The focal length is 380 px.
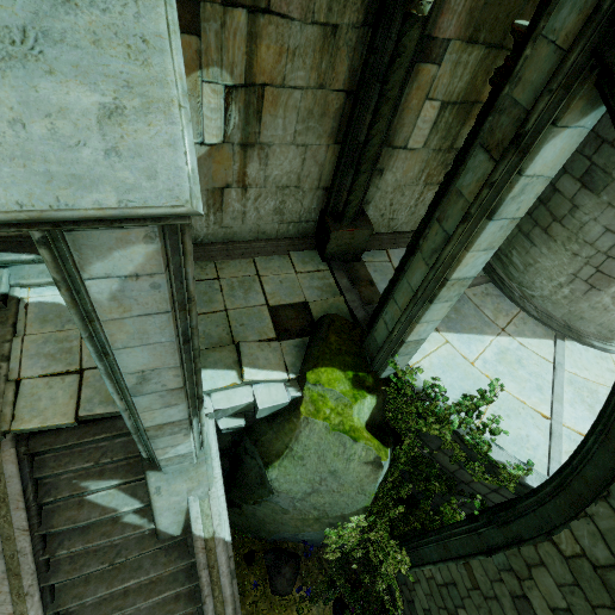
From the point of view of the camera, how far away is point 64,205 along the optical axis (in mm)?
1556

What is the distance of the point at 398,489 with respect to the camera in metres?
7.63

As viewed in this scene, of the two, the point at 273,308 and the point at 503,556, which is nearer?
the point at 503,556

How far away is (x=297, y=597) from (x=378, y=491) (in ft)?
8.97

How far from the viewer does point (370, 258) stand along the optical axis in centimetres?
910

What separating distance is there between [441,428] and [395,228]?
5004mm

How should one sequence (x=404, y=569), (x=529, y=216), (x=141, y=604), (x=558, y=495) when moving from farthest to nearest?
(x=529, y=216) → (x=404, y=569) → (x=141, y=604) → (x=558, y=495)

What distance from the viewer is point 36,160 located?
1518 mm

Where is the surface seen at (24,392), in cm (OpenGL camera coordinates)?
(-414, -126, -576)

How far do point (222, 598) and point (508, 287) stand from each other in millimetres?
8769

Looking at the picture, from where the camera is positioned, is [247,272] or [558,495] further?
[247,272]

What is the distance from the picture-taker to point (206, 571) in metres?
6.17

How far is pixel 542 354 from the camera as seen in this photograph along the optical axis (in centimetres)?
822

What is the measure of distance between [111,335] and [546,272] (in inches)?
352

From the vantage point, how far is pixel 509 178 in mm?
3837

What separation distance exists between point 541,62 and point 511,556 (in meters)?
5.17

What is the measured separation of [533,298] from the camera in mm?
8942

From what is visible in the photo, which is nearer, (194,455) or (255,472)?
(194,455)

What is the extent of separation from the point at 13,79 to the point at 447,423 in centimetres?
672

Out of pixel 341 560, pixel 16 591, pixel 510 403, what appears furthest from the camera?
pixel 341 560

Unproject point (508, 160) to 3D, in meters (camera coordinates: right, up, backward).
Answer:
(1.98, 1.44, -3.70)

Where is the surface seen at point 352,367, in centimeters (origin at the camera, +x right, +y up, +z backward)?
(83, -110, -687)

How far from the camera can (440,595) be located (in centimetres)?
585
